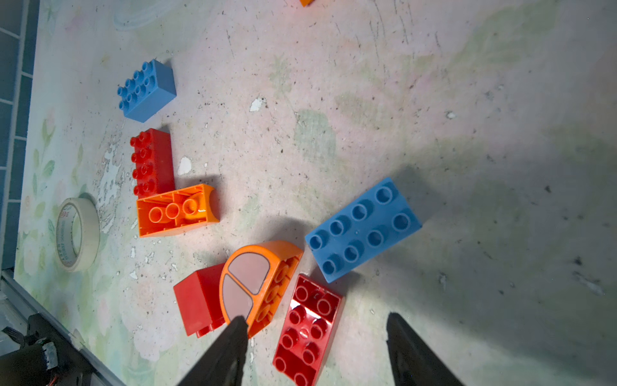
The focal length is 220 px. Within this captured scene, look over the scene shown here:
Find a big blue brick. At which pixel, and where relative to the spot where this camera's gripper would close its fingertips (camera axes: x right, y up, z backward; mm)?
(362, 226), offset (29, 36, -31)

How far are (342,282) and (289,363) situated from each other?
60mm

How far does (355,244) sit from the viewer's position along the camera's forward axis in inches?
4.88

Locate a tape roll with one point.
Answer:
(78, 234)

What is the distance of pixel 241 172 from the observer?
19.2cm

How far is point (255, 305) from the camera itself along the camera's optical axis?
14.2 cm

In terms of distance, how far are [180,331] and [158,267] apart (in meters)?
0.068

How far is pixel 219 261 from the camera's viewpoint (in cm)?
20.0

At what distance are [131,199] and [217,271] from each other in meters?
0.173

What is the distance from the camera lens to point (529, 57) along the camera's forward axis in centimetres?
11.3

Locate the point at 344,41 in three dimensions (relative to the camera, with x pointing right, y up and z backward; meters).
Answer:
(0.024, 0.106, -0.156)

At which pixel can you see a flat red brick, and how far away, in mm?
[300, 354], 142 mm

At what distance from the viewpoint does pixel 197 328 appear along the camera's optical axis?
16.6 cm

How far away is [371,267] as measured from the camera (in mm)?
142

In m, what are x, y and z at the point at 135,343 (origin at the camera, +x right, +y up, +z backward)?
(-0.205, -0.155, -0.251)

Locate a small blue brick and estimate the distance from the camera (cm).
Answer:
(147, 91), 22.5 cm

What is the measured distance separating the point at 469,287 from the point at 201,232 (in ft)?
0.708

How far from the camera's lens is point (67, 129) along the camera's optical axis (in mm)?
348

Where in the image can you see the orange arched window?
(257,280)

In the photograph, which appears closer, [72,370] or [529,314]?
[529,314]

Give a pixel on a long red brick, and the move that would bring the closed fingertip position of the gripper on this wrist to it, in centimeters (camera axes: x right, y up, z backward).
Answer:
(152,163), offset (-16.0, 8.5, -12.1)

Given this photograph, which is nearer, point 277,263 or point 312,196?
point 277,263

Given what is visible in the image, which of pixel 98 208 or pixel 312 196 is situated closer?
pixel 312 196
